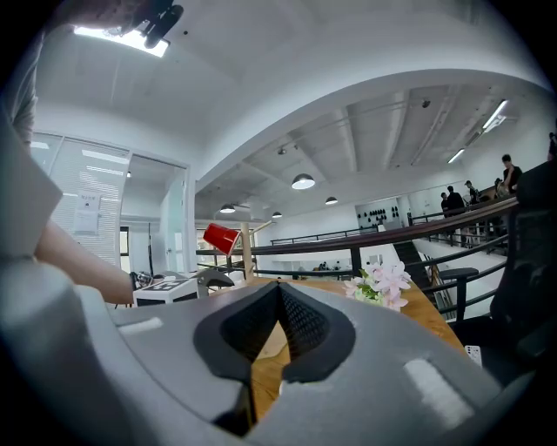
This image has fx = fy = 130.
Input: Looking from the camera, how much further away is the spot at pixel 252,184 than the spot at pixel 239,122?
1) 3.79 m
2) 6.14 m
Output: 1
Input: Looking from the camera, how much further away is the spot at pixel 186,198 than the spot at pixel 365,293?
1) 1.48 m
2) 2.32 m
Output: 1
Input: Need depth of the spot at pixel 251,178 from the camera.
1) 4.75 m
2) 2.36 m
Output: 1
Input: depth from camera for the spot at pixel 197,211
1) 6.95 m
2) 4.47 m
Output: 2
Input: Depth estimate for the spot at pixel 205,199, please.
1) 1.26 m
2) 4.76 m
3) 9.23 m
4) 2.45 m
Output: 2
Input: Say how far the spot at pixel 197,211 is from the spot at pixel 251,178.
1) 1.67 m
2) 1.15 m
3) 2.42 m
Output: 3
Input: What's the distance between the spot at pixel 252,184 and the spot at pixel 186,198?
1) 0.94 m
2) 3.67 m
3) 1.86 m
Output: 2
